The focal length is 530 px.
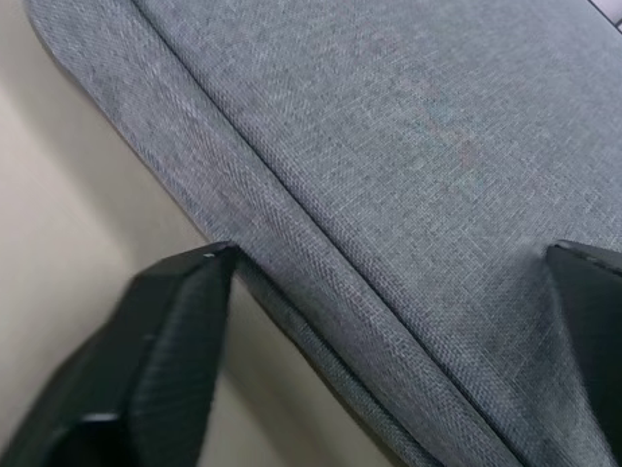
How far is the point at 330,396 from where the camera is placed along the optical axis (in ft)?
0.38

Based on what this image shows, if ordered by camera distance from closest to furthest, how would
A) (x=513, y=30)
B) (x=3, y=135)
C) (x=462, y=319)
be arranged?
(x=462, y=319), (x=3, y=135), (x=513, y=30)

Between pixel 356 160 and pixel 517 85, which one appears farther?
pixel 517 85

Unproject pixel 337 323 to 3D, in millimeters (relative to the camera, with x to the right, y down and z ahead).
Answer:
(5, 15, 90)

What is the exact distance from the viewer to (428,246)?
9.3 cm

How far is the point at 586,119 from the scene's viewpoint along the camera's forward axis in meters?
0.14

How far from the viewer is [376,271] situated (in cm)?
8.6

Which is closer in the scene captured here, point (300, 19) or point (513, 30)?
point (300, 19)

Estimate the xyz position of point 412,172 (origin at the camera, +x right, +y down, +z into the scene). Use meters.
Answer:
(0.019, -0.012, 0.100)

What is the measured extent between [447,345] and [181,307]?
0.04m

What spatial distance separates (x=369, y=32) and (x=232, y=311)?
68mm

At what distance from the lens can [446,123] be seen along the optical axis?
111mm

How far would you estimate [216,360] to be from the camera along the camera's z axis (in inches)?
3.46

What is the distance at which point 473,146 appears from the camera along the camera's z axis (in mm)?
112

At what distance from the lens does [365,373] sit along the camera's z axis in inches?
3.65

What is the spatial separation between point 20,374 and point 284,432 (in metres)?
0.05

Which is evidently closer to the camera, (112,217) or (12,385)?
(12,385)

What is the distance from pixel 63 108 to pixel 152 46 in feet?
0.14

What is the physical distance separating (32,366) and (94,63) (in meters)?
0.06

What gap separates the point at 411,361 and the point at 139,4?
0.254 ft

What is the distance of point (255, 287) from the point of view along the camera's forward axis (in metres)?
0.10

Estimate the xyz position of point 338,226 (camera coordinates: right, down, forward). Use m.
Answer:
(0.005, -0.001, 0.087)

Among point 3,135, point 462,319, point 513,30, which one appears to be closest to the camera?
point 462,319
